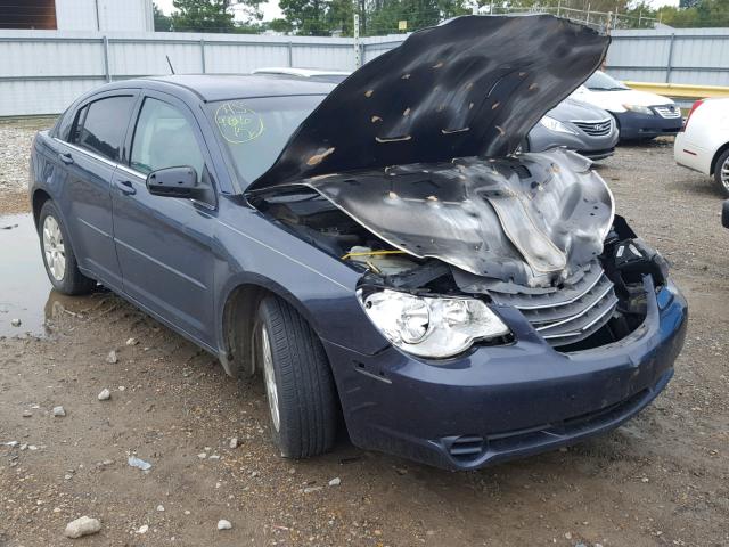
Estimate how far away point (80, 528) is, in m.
2.83
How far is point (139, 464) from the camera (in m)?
3.33
